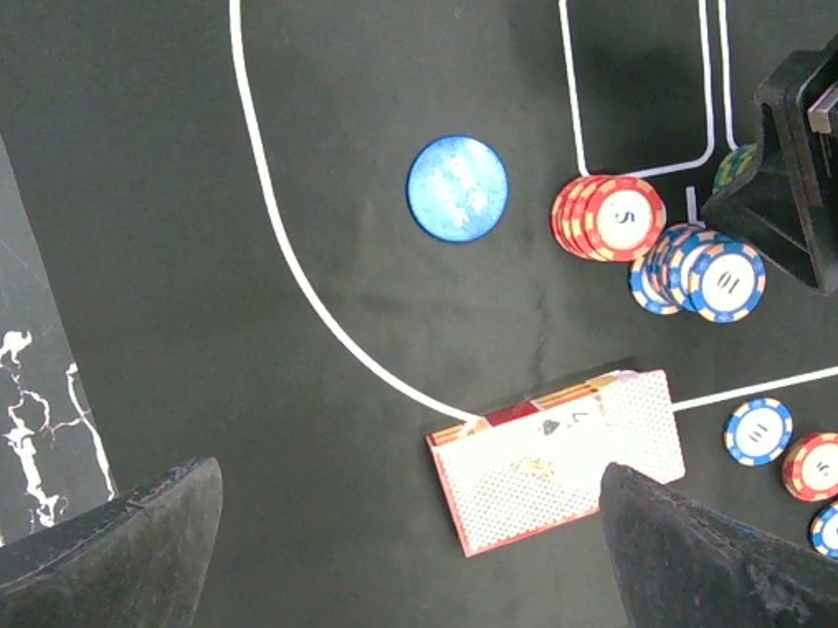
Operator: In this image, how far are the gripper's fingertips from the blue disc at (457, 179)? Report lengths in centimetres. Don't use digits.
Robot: twenty centimetres
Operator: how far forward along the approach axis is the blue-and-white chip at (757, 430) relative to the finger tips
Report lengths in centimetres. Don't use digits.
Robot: fourteen centimetres
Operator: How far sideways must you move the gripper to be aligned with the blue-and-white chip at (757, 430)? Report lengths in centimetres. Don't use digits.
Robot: nineteen centimetres right
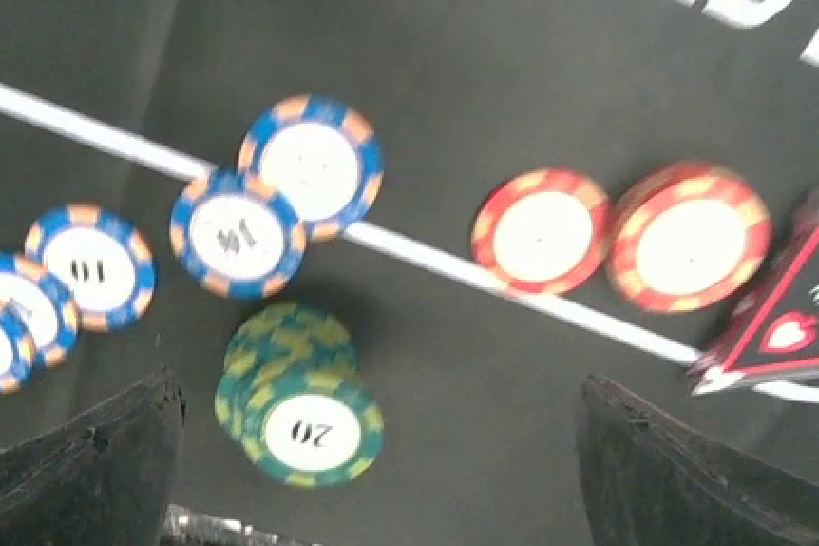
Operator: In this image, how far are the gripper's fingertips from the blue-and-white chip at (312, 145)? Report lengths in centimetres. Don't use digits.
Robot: nine centimetres
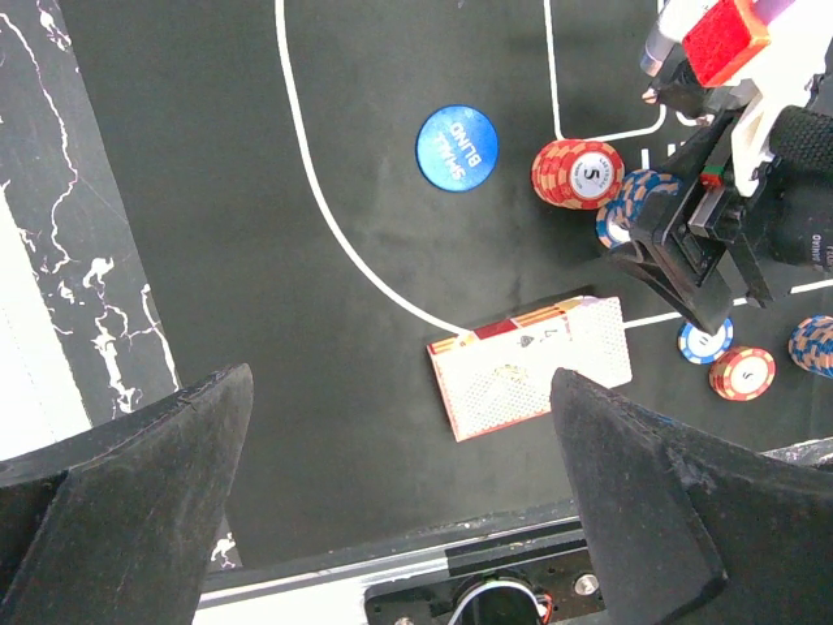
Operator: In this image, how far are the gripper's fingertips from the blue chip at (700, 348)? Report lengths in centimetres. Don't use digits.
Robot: thirty centimetres
